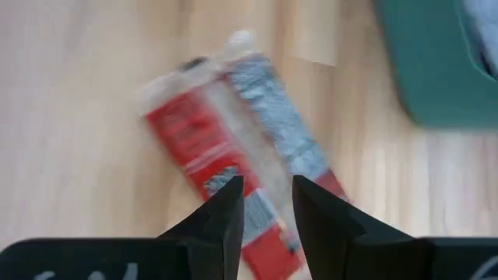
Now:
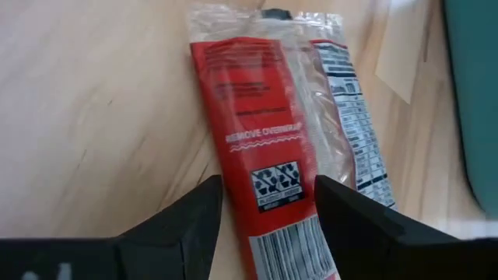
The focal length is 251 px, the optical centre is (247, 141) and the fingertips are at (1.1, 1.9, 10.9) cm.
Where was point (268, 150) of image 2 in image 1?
[211, 165]
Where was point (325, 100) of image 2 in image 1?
[248, 111]
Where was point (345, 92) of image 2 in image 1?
[265, 98]
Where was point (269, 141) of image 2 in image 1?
[211, 159]
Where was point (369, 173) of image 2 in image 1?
[294, 147]
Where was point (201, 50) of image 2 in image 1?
[150, 118]
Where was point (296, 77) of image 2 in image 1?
[220, 107]
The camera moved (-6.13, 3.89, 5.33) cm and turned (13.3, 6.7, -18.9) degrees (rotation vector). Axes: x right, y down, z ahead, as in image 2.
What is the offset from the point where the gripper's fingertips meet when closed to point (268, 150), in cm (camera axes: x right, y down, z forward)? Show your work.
Match in image 1: (211, 165)
Lens distortion: small
Without the rotation = (211, 165) rotated by (-13.3, -6.7, 18.9) degrees = (162, 207)
Disparity in x = 162 - 268 = -106 px
Pixels from centre = 162 - 247 = -85 px
Depth = (focal length * move right - pixels from centre * move ahead) / disparity = (251 * (-6.13) - (-85) * 5.33) / (-106) = (-1538.63 - (-453.05)) / (-106) = -1085.58 / (-106) = 10.2 cm
Right of the camera = (x - centre x) * depth / focal length = (268 - 247) * 10.2 / 251 = 0.9 cm
Down from the camera = (y - centre y) * depth / focal length = (150 - 141) * 10.2 / 251 = 0.4 cm
From the fingertips = (right, down, depth) - fingertips = (0.9, 0.4, 10.2) - (1.1, 1.9, 10.9) = (-0.2, -1.5, -0.7) cm
Is that point where the fingertips would close? maybe
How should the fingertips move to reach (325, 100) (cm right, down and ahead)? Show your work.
Match in image 1: (248, 111)
Lens distortion: small
Without the rotation = (248, 111) rotated by (-13.3, -6.7, 18.9) degrees = (219, 166)
Disparity in x = 219 - 325 = -106 px
Pixels from centre = 219 - 247 = -28 px
Depth = (focal length * move right - pixels from centre * move ahead) / disparity = (251 * (-6.13) - (-28) * 5.33) / (-106) = (-1538.63 - (-149.24)) / (-106) = -1389.39 / (-106) = 13.1 cm
Right of the camera = (x - centre x) * depth / focal length = (325 - 247) * 13.1 / 251 = 4.1 cm
Down from the camera = (y - centre y) * depth / focal length = (100 - 141) * 13.1 / 251 = -2.1 cm
From the fingertips = (right, down, depth) - fingertips = (4.1, -2.1, 13.1) - (1.1, 1.9, 10.9) = (3.0, -4.0, 2.2) cm
Is that point where the fingertips would close? no
